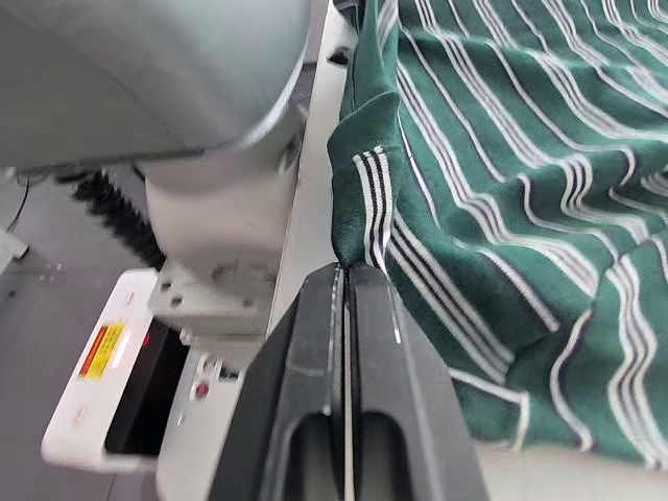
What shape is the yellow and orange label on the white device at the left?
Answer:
A rectangle.
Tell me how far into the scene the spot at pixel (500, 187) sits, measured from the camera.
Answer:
About 140 millimetres from the camera.
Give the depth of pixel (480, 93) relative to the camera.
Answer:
Around 169 millimetres.
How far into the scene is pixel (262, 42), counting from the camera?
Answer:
Estimated at 111 millimetres.
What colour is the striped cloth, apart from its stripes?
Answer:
The striped cloth is dark green.
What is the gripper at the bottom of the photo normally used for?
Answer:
It is used for grasping and holding objects.
